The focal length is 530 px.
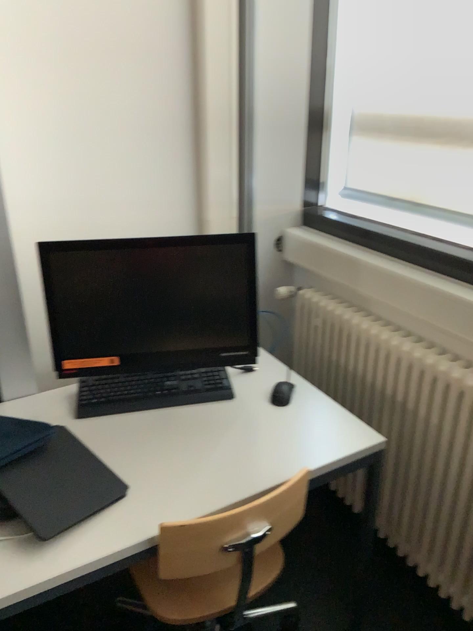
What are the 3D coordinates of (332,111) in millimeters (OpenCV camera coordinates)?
(394, -801, 2137)

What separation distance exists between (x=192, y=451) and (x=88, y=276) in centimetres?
54

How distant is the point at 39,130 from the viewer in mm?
1586

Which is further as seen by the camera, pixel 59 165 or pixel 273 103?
pixel 273 103

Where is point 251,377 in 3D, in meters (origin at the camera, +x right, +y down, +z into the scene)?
(0.05, 0.22, 1.66)

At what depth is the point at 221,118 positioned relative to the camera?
1822mm

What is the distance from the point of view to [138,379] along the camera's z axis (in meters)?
1.54

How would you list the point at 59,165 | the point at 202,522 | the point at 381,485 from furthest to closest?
the point at 381,485 → the point at 59,165 → the point at 202,522

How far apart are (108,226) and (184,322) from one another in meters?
0.52

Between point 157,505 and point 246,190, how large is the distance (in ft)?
4.11

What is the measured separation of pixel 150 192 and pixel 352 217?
762mm

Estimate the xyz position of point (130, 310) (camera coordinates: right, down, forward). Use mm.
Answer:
(-294, 6, 1475)

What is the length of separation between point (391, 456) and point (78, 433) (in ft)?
3.25

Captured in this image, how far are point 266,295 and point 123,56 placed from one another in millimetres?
1120

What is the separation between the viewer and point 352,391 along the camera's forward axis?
1829 millimetres

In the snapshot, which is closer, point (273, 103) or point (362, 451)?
point (362, 451)

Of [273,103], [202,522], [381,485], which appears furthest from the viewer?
[273,103]

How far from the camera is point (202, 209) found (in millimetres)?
1912

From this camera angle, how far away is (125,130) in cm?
171

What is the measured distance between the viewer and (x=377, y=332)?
1.69 m

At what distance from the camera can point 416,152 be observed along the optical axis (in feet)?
6.44

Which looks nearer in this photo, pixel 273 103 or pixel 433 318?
pixel 433 318

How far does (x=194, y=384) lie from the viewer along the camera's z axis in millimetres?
1567
